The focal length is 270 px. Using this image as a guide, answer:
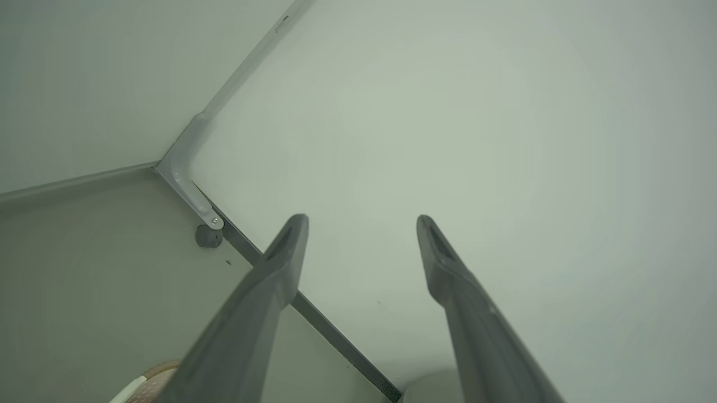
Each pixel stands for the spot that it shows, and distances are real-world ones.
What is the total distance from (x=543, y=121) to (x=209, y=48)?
61.6cm

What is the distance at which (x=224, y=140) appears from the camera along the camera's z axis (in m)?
0.63

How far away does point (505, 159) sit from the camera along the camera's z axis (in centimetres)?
55.0

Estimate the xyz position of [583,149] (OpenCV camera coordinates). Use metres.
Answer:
(0.432, -0.123, 0.511)

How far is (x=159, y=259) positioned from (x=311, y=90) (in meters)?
0.47

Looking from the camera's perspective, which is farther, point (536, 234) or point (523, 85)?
point (536, 234)

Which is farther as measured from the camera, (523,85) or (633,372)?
(633,372)

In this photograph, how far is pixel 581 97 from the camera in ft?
1.57

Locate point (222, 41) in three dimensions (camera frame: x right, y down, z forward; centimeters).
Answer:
(-23.3, -29.2, 44.7)

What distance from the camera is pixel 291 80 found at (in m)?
0.56

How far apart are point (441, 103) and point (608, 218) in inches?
16.51

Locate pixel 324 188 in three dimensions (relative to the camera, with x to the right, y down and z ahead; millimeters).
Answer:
(-82, -57, 635)

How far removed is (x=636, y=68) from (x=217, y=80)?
76.9cm

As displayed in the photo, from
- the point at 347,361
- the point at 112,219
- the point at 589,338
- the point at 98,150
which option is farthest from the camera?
the point at 347,361

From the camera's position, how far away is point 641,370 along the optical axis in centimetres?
63.9

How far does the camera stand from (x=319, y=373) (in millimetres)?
705

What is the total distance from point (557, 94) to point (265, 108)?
0.58 metres

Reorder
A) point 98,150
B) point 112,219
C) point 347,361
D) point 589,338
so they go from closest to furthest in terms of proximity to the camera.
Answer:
1. point 98,150
2. point 112,219
3. point 589,338
4. point 347,361

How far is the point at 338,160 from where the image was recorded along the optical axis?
60.8 centimetres

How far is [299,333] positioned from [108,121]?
0.62 m

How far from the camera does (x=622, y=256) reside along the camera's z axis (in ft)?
1.85

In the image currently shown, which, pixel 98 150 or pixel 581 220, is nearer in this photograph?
pixel 98 150

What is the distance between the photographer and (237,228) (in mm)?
711
